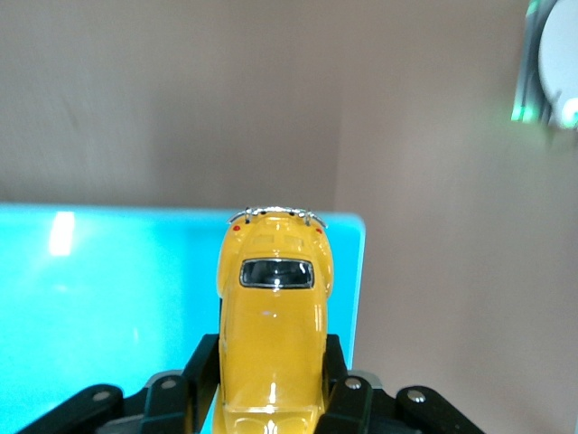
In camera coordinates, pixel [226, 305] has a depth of 13.0 centimeters.
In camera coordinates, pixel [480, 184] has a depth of 43.7 centimeters.
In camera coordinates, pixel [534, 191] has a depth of 47.6 centimeters.
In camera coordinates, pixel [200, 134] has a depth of 30.3 centimeters.
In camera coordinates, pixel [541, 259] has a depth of 50.2 centimeters.
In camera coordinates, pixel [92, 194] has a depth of 27.7 centimeters.
